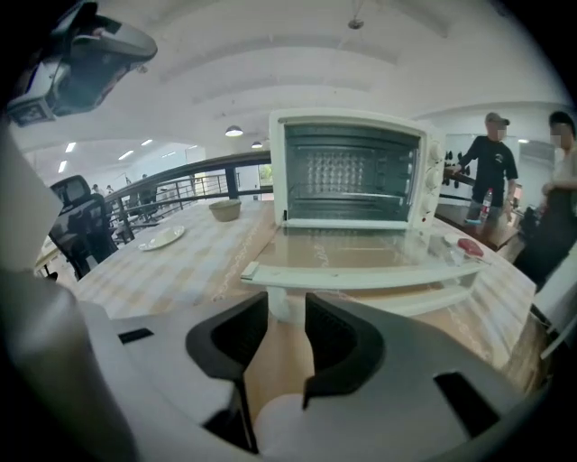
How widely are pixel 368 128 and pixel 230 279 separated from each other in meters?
0.396

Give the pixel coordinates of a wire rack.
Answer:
[347, 194]

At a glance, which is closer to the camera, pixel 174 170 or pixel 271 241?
pixel 271 241

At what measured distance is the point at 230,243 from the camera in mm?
302

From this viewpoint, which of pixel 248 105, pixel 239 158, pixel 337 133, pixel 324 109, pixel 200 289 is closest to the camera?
pixel 200 289

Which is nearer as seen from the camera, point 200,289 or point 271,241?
point 200,289

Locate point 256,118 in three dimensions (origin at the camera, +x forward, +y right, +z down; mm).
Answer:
(4410, -1301, -4328)

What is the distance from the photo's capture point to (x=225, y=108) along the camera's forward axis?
11.612ft

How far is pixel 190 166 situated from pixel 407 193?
3.623 ft

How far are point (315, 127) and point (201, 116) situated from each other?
5953mm

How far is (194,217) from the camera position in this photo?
498mm

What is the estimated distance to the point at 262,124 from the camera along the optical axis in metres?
4.807

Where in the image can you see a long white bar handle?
(361,274)

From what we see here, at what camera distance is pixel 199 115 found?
3424 mm

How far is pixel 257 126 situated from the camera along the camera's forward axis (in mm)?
4912

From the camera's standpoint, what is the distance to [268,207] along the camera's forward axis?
0.583 metres

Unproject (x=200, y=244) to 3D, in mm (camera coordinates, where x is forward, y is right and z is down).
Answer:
(294, -216, 40)

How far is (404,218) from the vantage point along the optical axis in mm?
305

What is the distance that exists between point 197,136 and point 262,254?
19.453 ft
